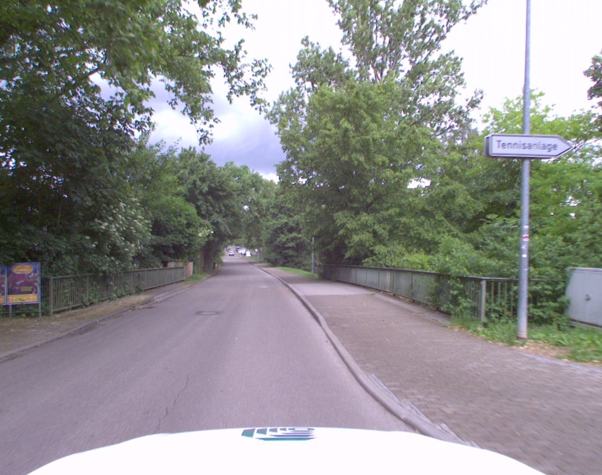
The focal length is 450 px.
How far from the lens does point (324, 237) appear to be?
2578cm

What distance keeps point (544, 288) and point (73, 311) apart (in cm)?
1146

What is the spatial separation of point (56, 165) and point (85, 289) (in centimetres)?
429

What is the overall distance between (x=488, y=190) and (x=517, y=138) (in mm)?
24551

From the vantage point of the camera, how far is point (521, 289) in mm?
8596

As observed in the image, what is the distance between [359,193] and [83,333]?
16321 mm

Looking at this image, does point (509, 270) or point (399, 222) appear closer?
point (509, 270)

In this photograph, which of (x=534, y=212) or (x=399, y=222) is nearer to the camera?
(x=534, y=212)

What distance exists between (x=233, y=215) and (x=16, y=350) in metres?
34.4

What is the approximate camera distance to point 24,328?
935 centimetres

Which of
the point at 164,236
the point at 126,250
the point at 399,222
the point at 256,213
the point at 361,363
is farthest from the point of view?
the point at 256,213

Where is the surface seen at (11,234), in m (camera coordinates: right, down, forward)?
(-7.24, -0.07, 10.72)

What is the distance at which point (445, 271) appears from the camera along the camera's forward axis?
11.2 meters

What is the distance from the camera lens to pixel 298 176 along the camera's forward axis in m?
26.5

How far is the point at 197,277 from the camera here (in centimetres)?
3188

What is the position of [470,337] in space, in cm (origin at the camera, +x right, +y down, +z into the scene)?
(293, 173, 799)

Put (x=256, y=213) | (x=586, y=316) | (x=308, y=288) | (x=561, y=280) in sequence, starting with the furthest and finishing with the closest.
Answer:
1. (x=256, y=213)
2. (x=308, y=288)
3. (x=561, y=280)
4. (x=586, y=316)

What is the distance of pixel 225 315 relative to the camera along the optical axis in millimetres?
11850

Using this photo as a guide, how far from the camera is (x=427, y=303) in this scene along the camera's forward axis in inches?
498

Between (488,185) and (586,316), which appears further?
(488,185)

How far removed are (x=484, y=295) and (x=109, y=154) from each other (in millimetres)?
10053

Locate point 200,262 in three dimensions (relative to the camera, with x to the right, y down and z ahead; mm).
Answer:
(-8683, 2098, 37548)

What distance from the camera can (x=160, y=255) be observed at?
26.4 metres
